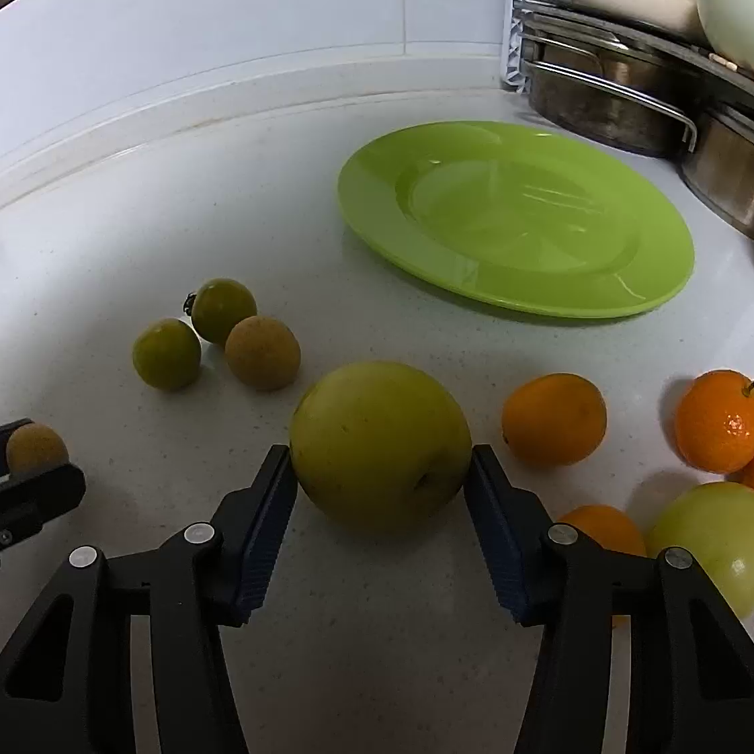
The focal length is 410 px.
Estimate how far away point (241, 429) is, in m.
0.146
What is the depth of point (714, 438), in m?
0.108
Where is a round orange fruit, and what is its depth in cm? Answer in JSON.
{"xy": [719, 425], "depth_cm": 10.7}
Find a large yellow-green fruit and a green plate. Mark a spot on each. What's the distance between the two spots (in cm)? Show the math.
Large yellow-green fruit: at (380, 439), depth: about 9.4 cm
Green plate: at (521, 218), depth: about 22.5 cm
Offset in the image plane: about 12.6 cm
Depth offset = 22.5 - 9.4 = 13.1 cm
Straight-line distance = sqrt(offset in the image plane^2 + depth offset^2) = sqrt(12.6^2 + 13.1^2) = 18.2 cm
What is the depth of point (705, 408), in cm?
11.3
